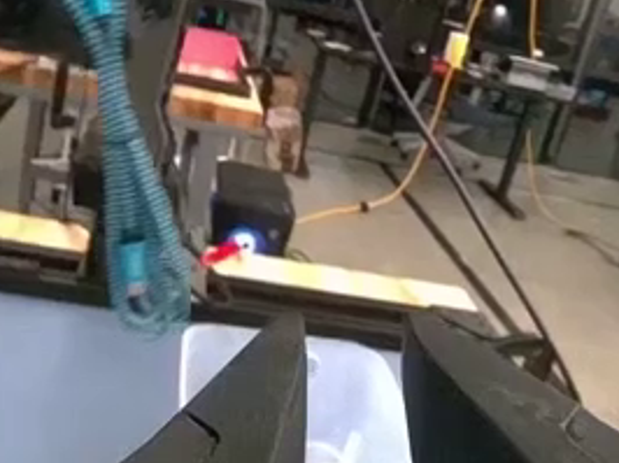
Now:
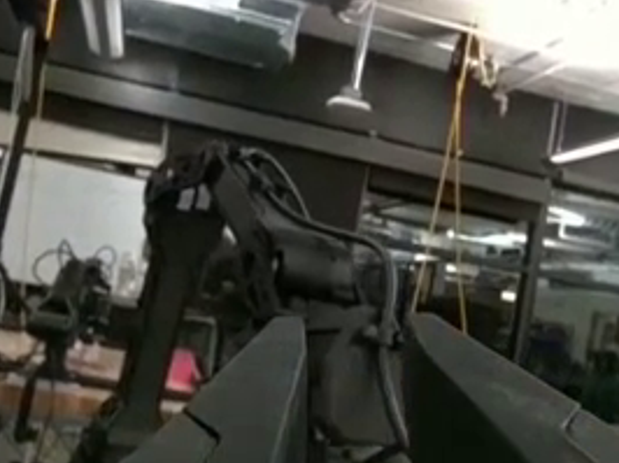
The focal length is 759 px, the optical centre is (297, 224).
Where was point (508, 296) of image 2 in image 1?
out of view
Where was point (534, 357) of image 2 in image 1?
[599, 53]
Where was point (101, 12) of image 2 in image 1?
out of view
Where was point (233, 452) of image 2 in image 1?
on the gripper
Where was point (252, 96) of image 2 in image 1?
out of view
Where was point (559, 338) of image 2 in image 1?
out of view
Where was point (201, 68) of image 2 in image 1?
out of view
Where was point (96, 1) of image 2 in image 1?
out of view
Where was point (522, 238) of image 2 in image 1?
out of view
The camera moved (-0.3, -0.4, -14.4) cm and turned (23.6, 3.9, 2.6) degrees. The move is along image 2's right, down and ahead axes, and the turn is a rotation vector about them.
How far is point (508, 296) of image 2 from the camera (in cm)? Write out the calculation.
In image 1: out of view, so can't triangulate
Depth ≈ 504.5 cm
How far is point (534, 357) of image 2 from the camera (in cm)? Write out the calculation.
In image 1: (599, 53)
Lens distortion: small
Without the rotation = (599, 53) rotated by (-23.6, -3.9, -2.6) degrees = (537, 358)
Parallax in x = 537 - 534 = 3 px, too small to triangulate
Depth ≈ 503.4 cm
